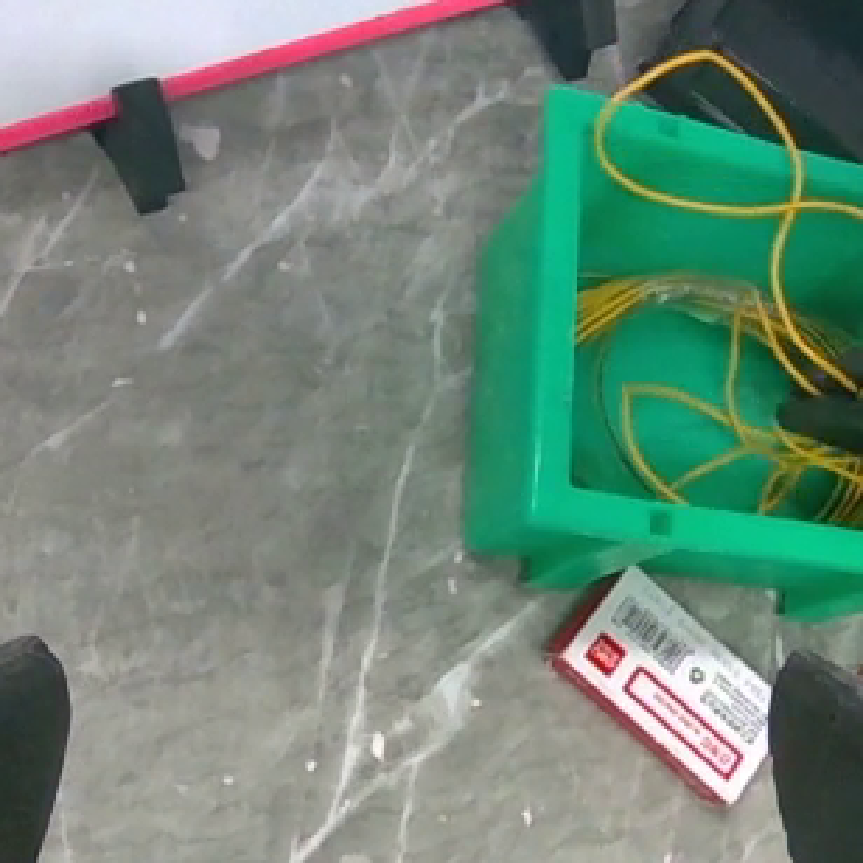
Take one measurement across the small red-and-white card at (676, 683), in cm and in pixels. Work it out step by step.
Real span ≈ 3.8 cm
Endpoints: (634, 733), (715, 640)
Span in the image = sqrt((715 - 634)^2 + (733 - 640)^2) = 123 px
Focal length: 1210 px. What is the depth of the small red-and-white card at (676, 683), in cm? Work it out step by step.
Distance = focal length * real span / span in the image = 1210 * 3.8 / 123 = 37.4 cm
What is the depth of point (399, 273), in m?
0.381
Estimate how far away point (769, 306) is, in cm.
39.7
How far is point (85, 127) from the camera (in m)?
0.351
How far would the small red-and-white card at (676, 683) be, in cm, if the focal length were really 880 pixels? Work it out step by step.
Distance = focal length * real span / span in the image = 880 * 3.8 / 123 = 27.2 cm
